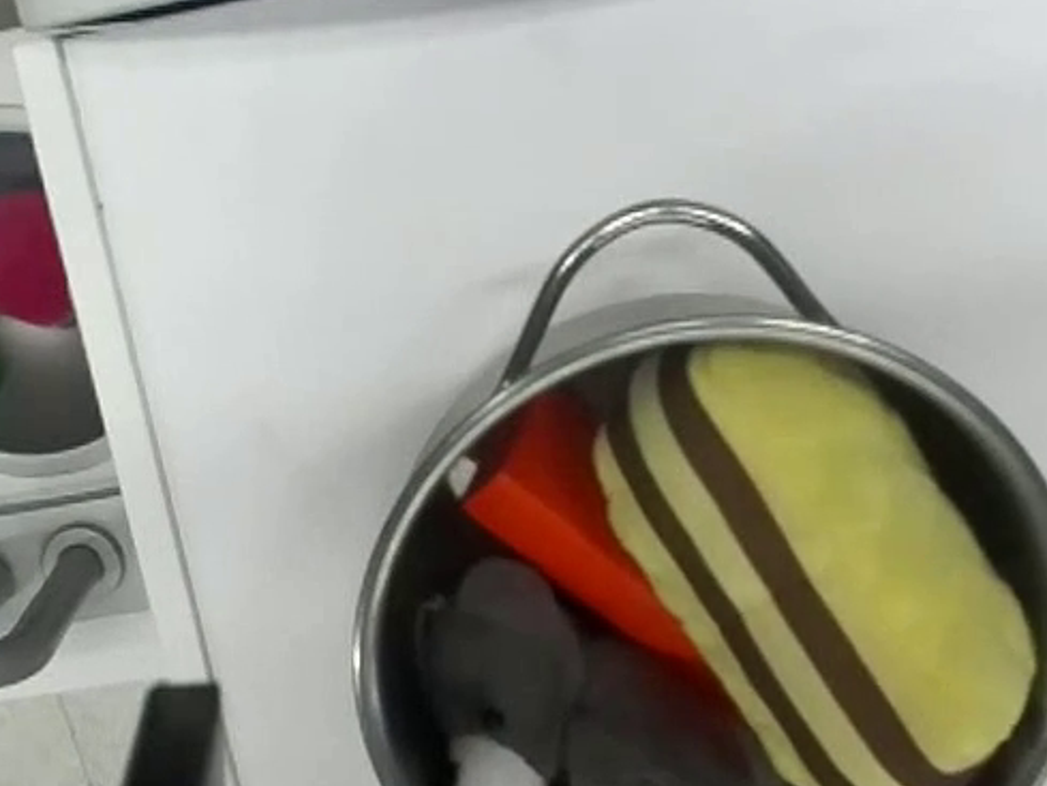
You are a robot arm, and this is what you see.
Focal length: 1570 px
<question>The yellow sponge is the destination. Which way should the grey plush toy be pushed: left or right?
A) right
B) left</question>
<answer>A</answer>
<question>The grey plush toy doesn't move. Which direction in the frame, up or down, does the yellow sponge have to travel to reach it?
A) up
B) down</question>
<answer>B</answer>
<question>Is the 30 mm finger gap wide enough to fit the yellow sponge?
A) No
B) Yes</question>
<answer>A</answer>
